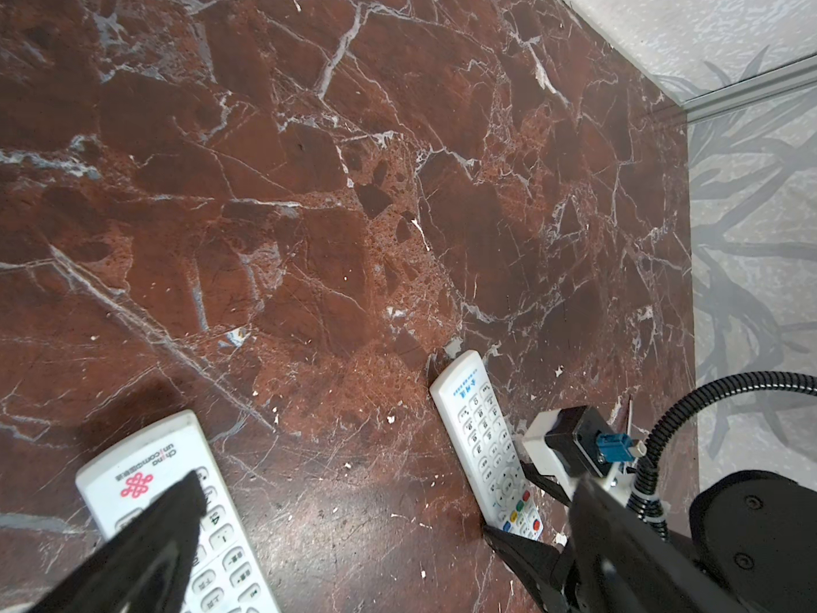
Query: So is the white remote at 461,391 left of the fingers, or right of them?
Result: right
Query: Determine the axial distance between the fingertips and the white remote at 461,391. Give it in meters. Digits only.
Result: 0.165
